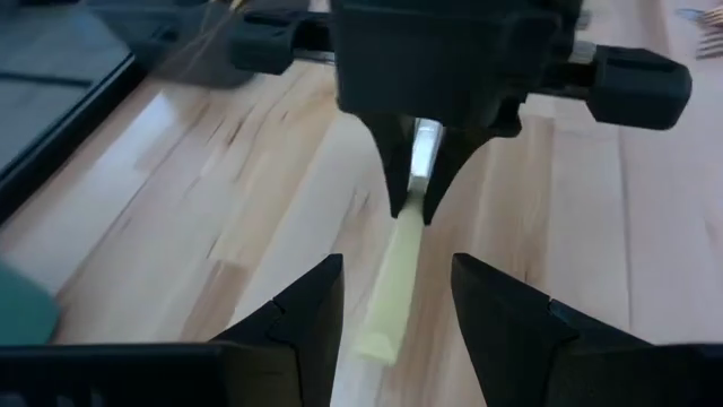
[request] How far past the fingertips, in the pointing direction, is the knife near (395, 277)? (in m) Use a full sentence.
[reply] In the gripper's forward direction, the gap from the tips to the knife near (395, 277) measures 0.047 m.
[request] What vertical offset, in the gripper frame, lies between the knife near (395, 277) and the gripper's approach axis? (in m) Use a full sentence.
[reply] The vertical component of the knife near (395, 277)'s offset from the gripper axis, in the wrist image, is 0.031 m down.
